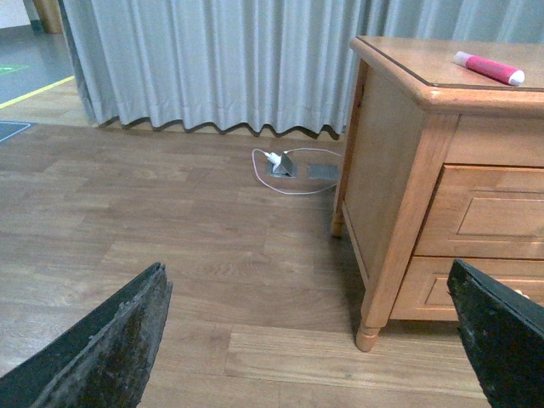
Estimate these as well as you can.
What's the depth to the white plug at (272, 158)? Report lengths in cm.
Approximately 132.2 centimetres

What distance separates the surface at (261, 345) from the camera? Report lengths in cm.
Approximately 67.9 centimetres

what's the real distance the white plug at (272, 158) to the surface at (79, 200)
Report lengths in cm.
Approximately 68.5 centimetres

